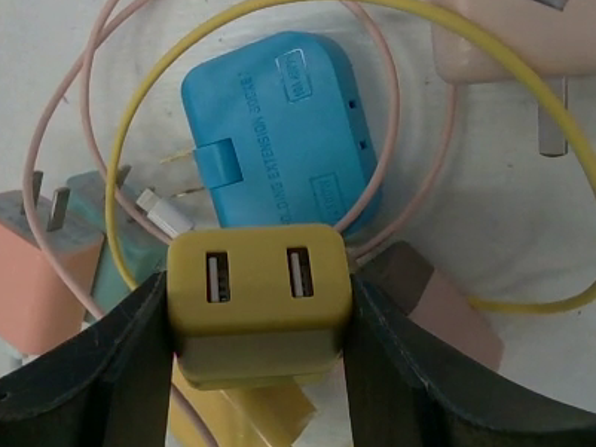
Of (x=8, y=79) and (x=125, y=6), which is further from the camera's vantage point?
(x=8, y=79)

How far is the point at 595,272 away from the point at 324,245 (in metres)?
0.09

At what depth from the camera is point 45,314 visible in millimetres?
189

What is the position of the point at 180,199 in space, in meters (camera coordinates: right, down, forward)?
(-0.044, -0.009, 0.218)

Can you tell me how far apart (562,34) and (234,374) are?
0.10 metres

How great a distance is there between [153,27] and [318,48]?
71mm

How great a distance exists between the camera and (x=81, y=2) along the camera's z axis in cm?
21.3

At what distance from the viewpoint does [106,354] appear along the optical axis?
9.2 centimetres

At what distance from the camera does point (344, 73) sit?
172mm

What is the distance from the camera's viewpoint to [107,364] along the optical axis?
0.09m

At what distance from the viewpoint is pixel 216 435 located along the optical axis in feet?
0.60

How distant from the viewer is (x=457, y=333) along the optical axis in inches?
6.38

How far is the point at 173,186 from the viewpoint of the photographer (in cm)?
21.8

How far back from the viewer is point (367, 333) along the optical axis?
4.27 inches

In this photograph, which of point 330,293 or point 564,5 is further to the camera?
point 330,293

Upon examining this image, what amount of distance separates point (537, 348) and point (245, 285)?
4.02 inches

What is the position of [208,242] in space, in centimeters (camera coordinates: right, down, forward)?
(-2.0, 0.4, 13.2)

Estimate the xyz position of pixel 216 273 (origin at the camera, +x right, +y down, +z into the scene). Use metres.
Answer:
(-0.018, 0.011, 0.129)

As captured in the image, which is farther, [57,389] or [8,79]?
[8,79]

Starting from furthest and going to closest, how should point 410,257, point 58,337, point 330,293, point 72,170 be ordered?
point 72,170 > point 58,337 > point 410,257 > point 330,293

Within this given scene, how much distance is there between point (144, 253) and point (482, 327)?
0.11 metres

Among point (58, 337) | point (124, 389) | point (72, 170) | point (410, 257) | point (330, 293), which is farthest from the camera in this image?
point (72, 170)

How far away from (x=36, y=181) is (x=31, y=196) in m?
0.02
